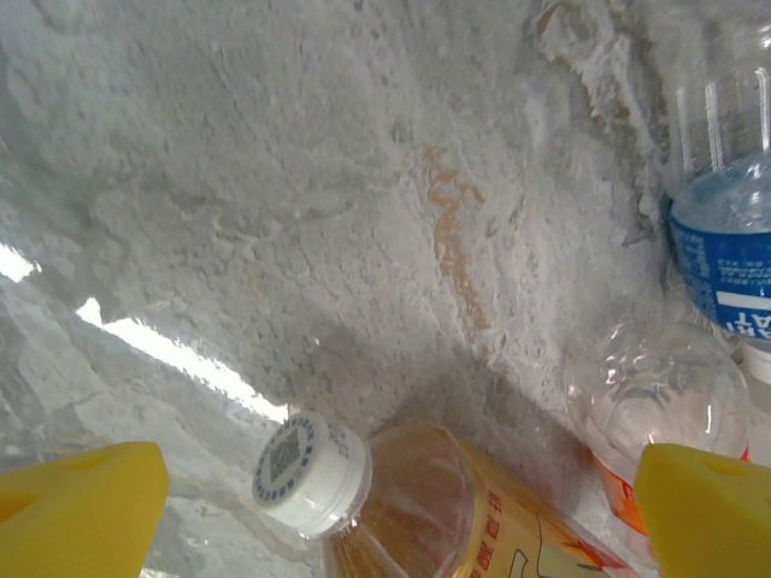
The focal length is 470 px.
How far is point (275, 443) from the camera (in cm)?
13.8
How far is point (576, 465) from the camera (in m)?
0.23
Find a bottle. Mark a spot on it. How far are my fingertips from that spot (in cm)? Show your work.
Where the fingertips would meet: pixel (398, 467), depth ≈ 9.3 cm
Bottle: pixel (667, 385), depth ≈ 16.7 cm
Ahead = object depth - fingertip depth = 16.7 - 9.3 = 7.4 cm
Right of the fingertips ≈ 9.7 cm
Down from the fingertips ≈ -0.1 cm
Distance = sqrt(ahead^2 + right^2 + down^2) = sqrt(7.4^2 + 9.7^2 + (-0.1)^2) = 12.2 cm
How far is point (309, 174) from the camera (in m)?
0.14
